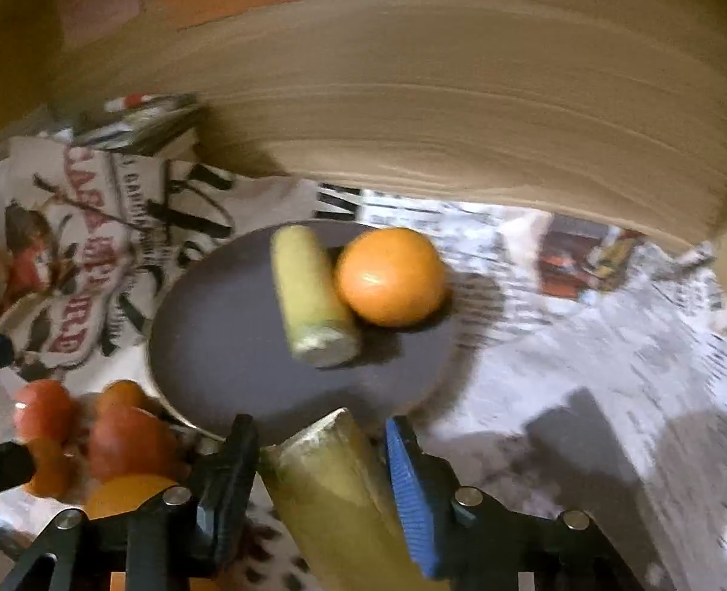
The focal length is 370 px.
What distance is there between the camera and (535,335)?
0.758 feet

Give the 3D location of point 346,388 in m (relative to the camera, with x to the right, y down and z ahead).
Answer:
(-0.009, 0.050, 0.194)

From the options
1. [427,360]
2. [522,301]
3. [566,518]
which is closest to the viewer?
[566,518]

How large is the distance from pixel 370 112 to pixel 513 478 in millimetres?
284

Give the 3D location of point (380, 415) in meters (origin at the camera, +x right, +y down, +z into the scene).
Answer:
(0.009, 0.056, 0.169)

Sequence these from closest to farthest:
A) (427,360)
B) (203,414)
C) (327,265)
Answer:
(203,414), (427,360), (327,265)

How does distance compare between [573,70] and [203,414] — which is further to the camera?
[573,70]

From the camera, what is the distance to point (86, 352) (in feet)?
0.742

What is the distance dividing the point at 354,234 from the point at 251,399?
5.88 inches

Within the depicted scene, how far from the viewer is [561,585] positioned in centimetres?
4.9

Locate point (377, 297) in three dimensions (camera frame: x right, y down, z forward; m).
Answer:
(0.007, 0.001, 0.201)

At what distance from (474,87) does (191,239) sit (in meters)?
0.281

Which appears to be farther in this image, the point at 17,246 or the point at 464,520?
the point at 17,246

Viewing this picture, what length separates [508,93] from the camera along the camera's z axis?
9.45 inches

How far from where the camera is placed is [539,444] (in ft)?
0.555

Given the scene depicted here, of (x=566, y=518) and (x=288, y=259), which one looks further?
(x=288, y=259)

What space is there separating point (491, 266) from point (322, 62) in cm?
21.8

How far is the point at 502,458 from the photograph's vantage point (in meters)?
0.166

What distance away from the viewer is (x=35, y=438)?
14.3 cm

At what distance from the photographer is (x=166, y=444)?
0.489 feet

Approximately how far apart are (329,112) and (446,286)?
0.626 feet

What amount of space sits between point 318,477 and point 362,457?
0.016 meters

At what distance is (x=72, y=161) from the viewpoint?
0.233 m
